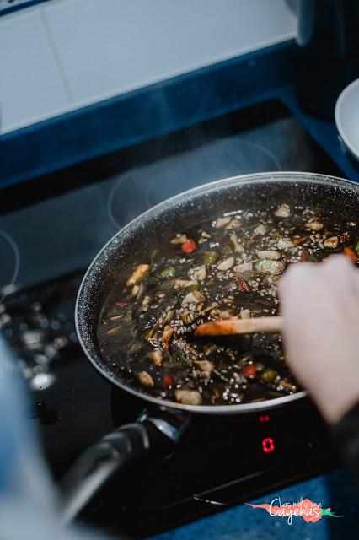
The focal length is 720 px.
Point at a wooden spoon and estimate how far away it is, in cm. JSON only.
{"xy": [240, 326], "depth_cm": 82.1}
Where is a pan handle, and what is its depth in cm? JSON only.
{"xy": [118, 456], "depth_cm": 69.3}
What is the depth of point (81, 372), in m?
0.92
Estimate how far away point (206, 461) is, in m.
0.79
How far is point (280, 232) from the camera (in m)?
1.01
